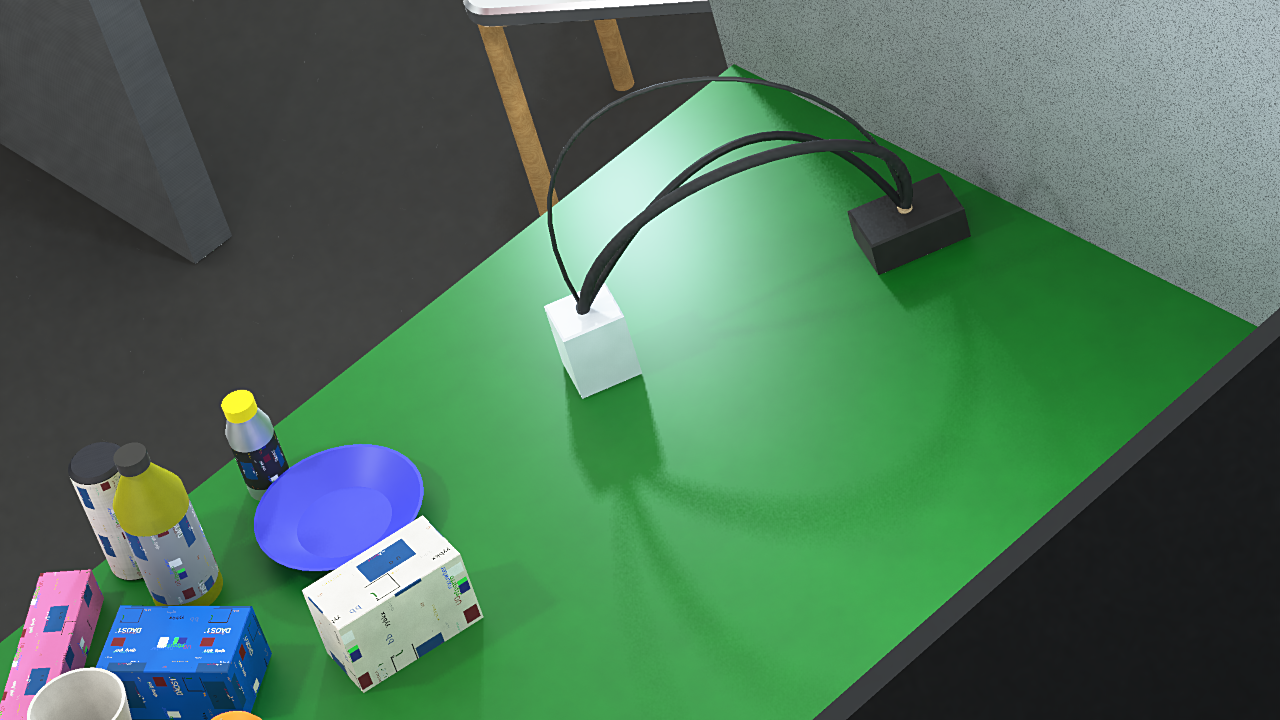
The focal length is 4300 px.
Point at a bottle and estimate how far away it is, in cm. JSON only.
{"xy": [163, 532], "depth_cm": 380.7}
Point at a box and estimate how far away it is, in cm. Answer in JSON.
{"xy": [393, 603], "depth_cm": 371.8}
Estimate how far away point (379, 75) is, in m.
5.937
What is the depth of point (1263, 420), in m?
3.221
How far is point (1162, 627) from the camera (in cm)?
323.8
